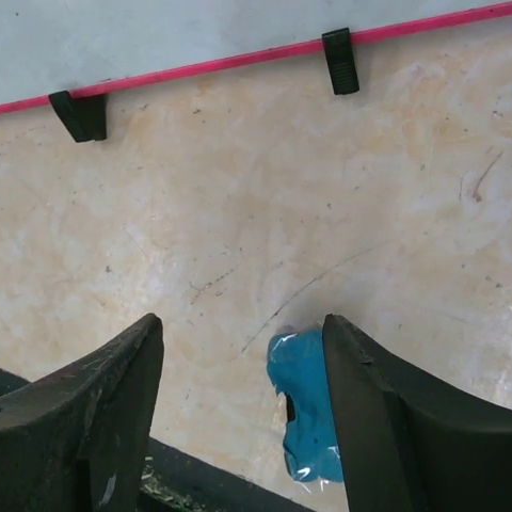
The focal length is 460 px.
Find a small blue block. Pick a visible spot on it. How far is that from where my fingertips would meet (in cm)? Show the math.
Where the fingertips would meet: at (245, 322), depth ≈ 14.9 cm
Small blue block: at (304, 411), depth ≈ 22.4 cm
Forward = object depth − fingertip depth = 22.4 − 14.9 = 7.5 cm
Right of the fingertips ≈ 2.7 cm
Down from the fingertips ≈ 5.3 cm
Total distance = √(forward² + right² + down²) = √(7.5² + 2.7² + 5.3²) = 9.6 cm
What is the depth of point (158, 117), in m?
0.278
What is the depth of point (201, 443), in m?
0.261
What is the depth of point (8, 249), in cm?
30.5
